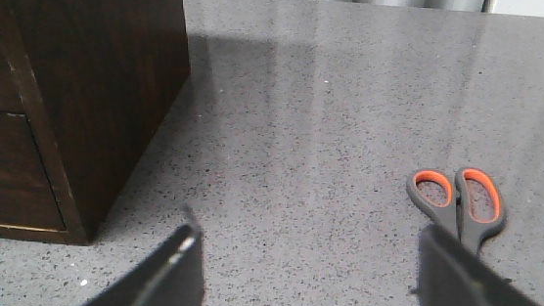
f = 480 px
Query: If only the scissors can be moved, which way, right or left, should it go in the camera image to line up with the gripper?
Result: left
Query: Would the centre of the photo get closer to the drawer at pixel 26,199 if the drawer at pixel 26,199 were nudged slightly rightward?
Result: yes
Query: As the camera sees it, are both 'the gripper isn't right of the scissors' and 'the scissors isn't left of the gripper' true?
Result: yes
